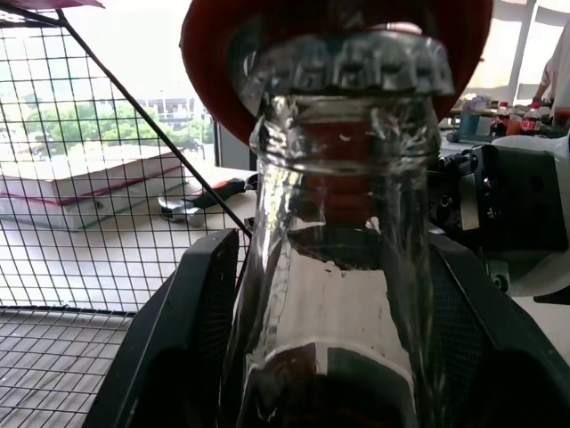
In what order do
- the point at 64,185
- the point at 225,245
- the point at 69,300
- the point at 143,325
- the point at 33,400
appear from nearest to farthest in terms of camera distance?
the point at 143,325
the point at 225,245
the point at 33,400
the point at 69,300
the point at 64,185

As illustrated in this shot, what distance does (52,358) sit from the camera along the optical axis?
225 mm

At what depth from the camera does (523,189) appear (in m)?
0.14

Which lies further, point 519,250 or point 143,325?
point 519,250

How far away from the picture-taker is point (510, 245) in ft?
0.45

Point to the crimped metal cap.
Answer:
(353, 67)

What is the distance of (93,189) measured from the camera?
425 mm

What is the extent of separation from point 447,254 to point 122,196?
1.531 ft

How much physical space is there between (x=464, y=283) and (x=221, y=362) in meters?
0.05

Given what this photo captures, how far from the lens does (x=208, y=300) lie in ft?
0.22

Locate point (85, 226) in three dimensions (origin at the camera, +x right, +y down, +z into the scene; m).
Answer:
(-0.232, 0.015, 0.407)

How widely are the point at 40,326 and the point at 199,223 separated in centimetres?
20.2

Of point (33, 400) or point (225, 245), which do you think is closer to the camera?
point (225, 245)

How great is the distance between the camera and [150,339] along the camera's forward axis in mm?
61

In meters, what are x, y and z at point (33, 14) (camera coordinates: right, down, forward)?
(-0.125, -0.099, 0.174)

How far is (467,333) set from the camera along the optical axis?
0.205 feet

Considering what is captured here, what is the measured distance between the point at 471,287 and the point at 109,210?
1.496 feet

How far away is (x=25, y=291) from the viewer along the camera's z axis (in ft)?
0.95
